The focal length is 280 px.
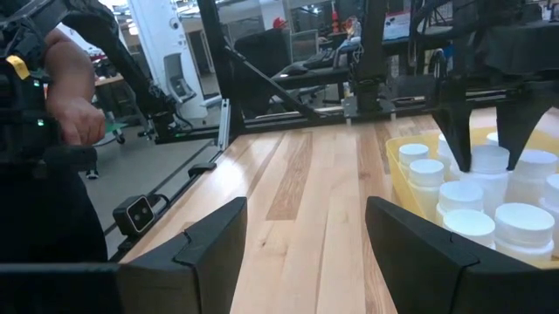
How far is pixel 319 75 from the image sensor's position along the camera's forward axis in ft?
3.94

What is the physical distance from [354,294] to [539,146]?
0.31 meters

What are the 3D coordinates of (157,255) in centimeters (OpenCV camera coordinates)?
(-2.7, 2.1, 6.2)

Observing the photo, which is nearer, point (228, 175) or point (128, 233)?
point (128, 233)

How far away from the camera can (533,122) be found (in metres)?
0.26

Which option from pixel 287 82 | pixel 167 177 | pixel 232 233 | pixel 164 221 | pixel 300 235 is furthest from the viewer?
pixel 167 177

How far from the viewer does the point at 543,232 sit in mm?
207

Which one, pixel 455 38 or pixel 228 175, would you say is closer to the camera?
pixel 455 38

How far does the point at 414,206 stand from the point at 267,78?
53.1 cm

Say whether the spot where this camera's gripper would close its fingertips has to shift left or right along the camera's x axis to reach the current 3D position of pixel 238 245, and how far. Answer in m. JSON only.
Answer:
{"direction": "left", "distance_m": 0.024}

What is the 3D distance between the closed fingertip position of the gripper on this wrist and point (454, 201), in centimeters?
22.0

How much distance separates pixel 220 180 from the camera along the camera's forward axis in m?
0.56

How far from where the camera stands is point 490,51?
0.24m

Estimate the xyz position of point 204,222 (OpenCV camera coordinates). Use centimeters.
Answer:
(-2.2, 1.8, 8.0)

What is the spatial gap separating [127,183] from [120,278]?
9.301 ft

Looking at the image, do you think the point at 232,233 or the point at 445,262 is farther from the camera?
the point at 232,233

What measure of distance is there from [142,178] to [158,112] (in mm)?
1973

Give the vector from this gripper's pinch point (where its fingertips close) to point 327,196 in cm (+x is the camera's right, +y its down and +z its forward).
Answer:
(6.1, 3.9, 32.4)

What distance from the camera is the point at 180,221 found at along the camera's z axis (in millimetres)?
446

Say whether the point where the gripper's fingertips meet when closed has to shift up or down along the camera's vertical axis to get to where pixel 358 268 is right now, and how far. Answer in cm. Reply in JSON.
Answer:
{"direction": "down", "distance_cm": 9.7}

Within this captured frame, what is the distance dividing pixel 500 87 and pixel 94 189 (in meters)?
2.98

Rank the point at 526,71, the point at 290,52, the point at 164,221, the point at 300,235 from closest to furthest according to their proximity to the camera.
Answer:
the point at 526,71, the point at 300,235, the point at 164,221, the point at 290,52

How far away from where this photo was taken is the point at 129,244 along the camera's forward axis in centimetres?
40.9

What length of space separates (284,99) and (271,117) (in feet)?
0.33

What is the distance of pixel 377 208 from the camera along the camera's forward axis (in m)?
0.10

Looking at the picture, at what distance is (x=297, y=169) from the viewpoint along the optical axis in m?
0.54

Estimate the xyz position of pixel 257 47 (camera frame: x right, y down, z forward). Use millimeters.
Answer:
(-151, -708, 1803)
